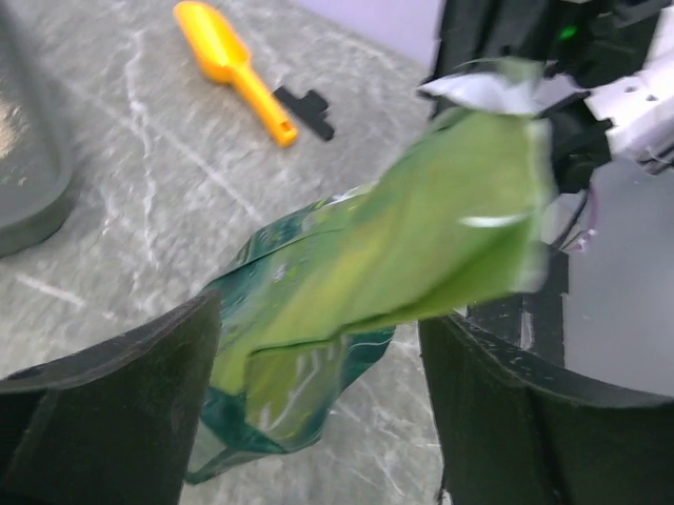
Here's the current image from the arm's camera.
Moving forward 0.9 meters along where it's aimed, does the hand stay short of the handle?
no
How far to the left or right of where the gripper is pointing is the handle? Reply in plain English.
For the fingers to line up with the handle, the hand should shift 0.102 meters left.
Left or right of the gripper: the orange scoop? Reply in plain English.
The orange scoop is positioned to the gripper's left.
